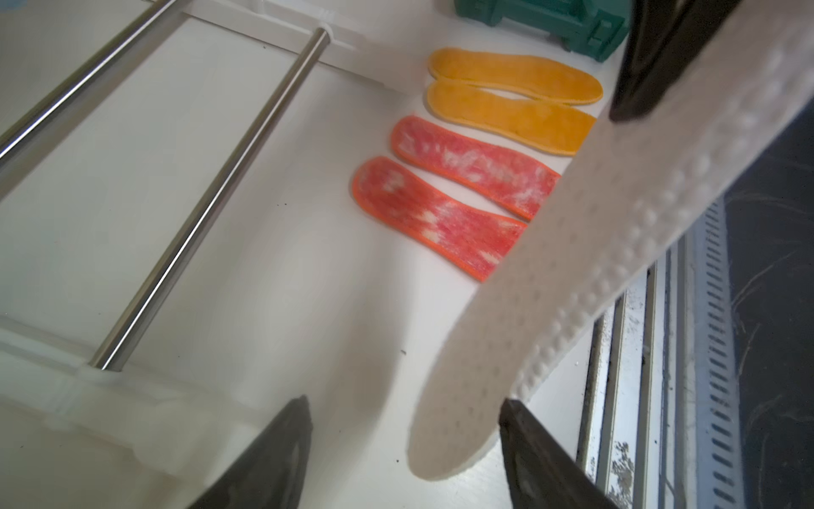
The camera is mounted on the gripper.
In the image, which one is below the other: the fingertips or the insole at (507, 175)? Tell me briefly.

The fingertips appear below the insole at (507, 175) in the image.

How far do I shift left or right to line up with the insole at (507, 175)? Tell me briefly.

Probably 0.109 m to the right.

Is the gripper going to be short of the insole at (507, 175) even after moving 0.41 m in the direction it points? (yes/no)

no

